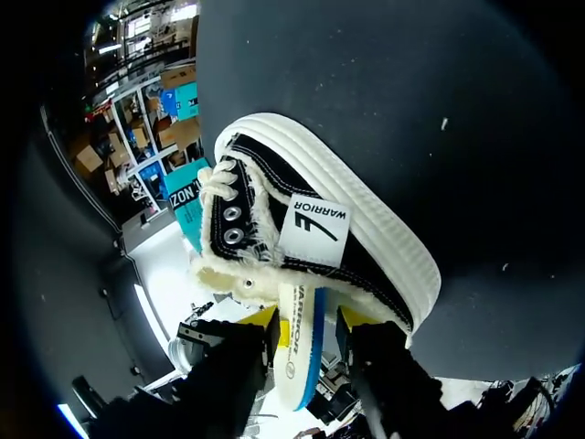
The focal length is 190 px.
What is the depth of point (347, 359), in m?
0.078
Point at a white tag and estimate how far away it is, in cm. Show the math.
Location: (315, 228)
Opposite edges: (283, 223), (345, 237)
Span in pixels = √((345 − 283)² + (237 − 223)²) = 64 px
True span ≈ 3.7 cm
Depth = focal length × true span / span in pixels = 190 × 3.7 / 64 = 11.0 cm
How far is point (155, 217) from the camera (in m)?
2.932
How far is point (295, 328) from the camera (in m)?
0.106
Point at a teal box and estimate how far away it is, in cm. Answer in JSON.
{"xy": [184, 187], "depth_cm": 43.4}
